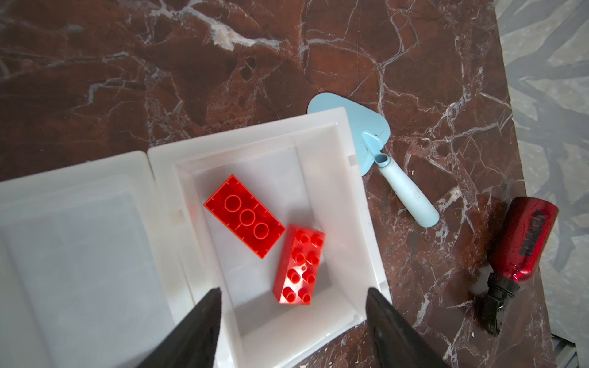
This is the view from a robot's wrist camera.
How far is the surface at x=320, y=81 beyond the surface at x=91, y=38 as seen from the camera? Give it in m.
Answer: 0.066
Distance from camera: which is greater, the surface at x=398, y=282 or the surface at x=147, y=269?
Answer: surface at x=398, y=282
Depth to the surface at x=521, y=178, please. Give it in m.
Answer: 0.351
